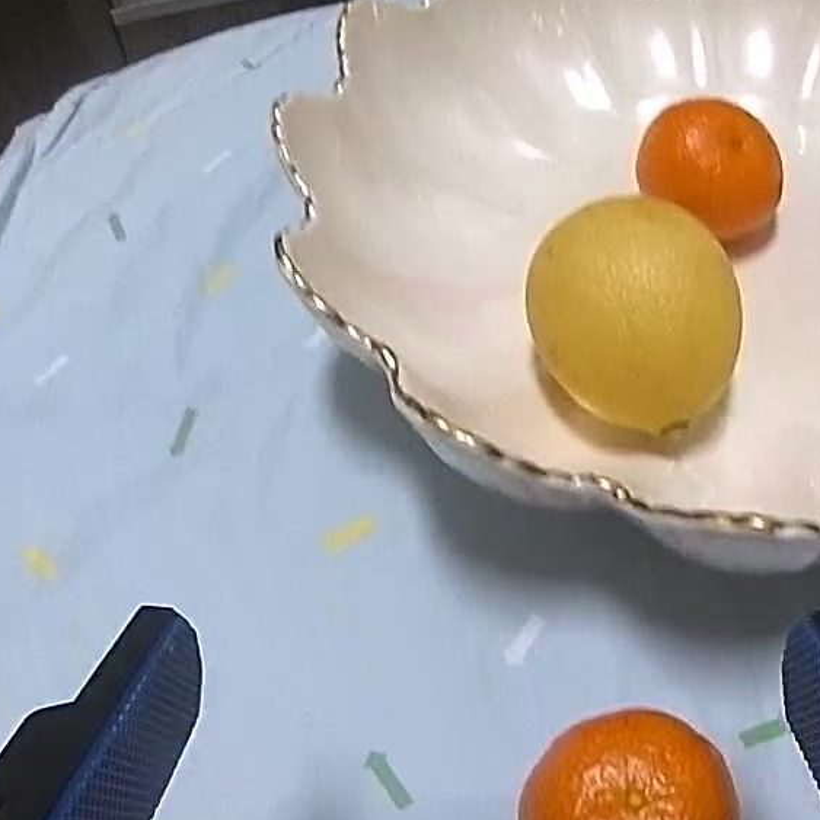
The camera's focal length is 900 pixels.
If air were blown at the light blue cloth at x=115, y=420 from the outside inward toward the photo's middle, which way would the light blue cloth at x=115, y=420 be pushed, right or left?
right
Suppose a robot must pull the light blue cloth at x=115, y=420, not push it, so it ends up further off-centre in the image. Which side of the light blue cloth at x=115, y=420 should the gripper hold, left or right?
left
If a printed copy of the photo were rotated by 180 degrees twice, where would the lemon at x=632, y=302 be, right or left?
right
